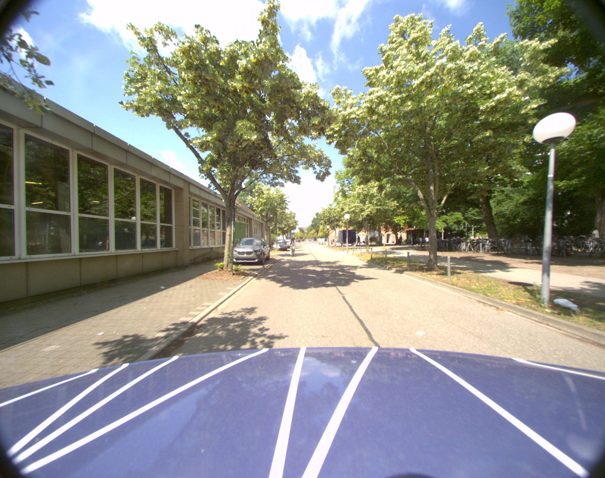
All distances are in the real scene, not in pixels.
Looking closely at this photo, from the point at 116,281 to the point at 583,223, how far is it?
37.0m

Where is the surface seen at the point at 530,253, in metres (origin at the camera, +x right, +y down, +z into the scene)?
(17.33, 0.93, 16.20)

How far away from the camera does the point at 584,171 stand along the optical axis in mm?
9082

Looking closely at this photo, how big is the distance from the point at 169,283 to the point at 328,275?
6.44 m

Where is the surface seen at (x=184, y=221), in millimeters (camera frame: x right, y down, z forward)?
(-6173, -1006, 10984)

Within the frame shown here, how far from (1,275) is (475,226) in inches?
1784

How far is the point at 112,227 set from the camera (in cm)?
735

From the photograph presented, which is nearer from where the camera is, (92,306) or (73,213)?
(92,306)

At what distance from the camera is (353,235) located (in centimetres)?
3863

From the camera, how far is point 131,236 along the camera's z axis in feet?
27.4

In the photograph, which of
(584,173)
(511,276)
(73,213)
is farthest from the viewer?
(584,173)

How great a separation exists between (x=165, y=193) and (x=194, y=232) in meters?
3.12

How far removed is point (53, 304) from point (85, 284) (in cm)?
84

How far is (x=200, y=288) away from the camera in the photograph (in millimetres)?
7079

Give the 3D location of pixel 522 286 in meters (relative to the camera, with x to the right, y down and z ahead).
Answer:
(7.00, 1.44, 6.80)

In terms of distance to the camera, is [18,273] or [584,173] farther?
[584,173]

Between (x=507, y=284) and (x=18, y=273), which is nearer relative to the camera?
(x=18, y=273)

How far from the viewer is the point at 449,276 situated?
8.38m

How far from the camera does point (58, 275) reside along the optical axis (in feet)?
18.4

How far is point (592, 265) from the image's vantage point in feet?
32.7

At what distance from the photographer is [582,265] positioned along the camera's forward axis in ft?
32.1

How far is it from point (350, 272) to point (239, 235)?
1481 cm

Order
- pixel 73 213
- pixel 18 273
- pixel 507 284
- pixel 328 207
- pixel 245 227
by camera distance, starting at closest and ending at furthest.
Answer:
pixel 18 273, pixel 73 213, pixel 507 284, pixel 245 227, pixel 328 207
